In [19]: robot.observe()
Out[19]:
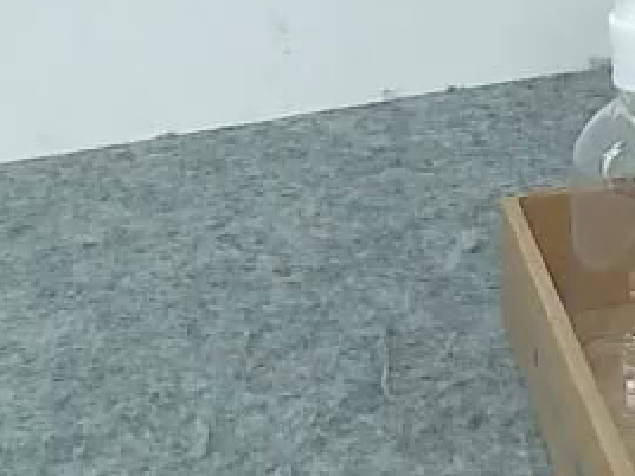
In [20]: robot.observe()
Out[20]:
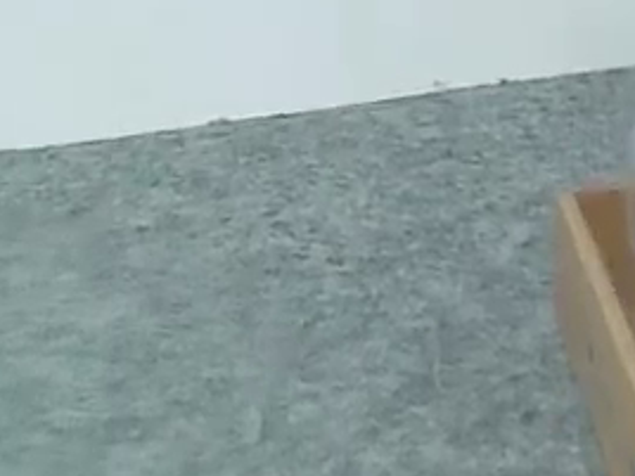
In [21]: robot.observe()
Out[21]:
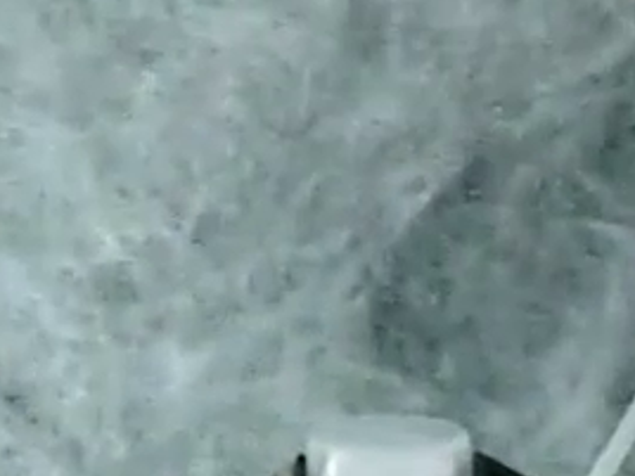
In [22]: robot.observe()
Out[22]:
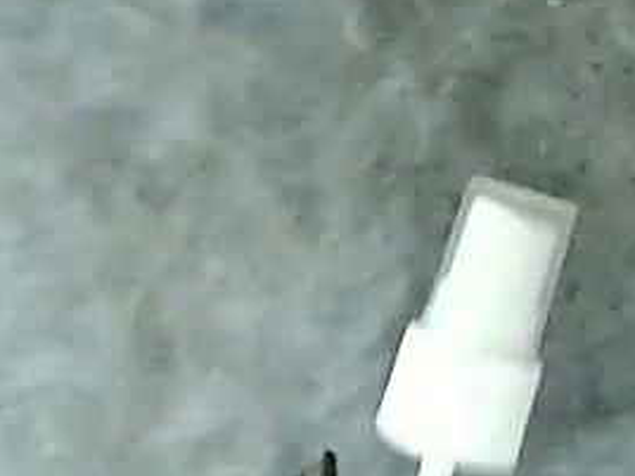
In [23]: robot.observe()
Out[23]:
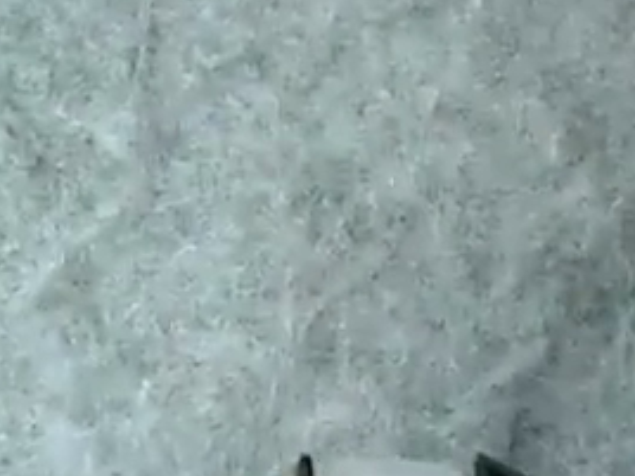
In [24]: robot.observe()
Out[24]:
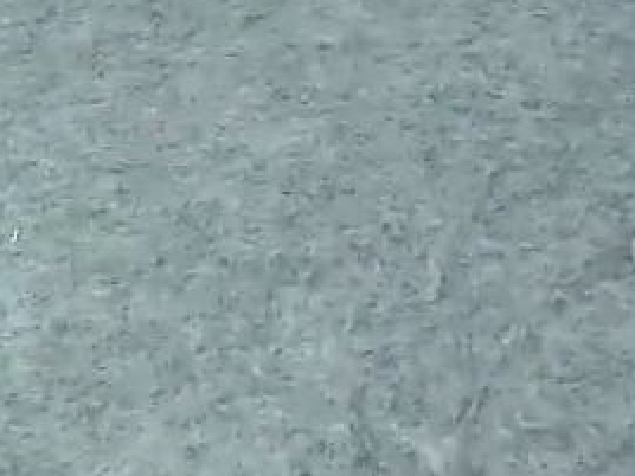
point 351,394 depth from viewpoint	26.0 cm
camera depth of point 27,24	37.1 cm
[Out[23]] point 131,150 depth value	22.4 cm
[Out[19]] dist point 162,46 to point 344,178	14.4 cm
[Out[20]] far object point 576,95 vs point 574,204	point 576,95
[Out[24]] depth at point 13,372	28.0 cm
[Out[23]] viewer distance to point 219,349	20.6 cm
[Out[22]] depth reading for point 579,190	16.6 cm
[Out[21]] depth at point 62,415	17.5 cm
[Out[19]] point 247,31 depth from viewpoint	61.5 cm
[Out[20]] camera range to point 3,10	60.5 cm
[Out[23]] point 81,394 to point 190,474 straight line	2.7 cm
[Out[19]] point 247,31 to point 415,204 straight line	16.3 cm
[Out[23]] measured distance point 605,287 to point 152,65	10.2 cm
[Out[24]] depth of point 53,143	33.1 cm
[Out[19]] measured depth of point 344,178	53.9 cm
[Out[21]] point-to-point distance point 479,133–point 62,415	8.0 cm
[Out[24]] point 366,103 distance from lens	32.5 cm
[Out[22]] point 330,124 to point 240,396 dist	4.7 cm
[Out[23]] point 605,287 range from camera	19.3 cm
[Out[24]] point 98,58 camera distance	35.4 cm
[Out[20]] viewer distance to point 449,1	60.9 cm
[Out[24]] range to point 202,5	36.3 cm
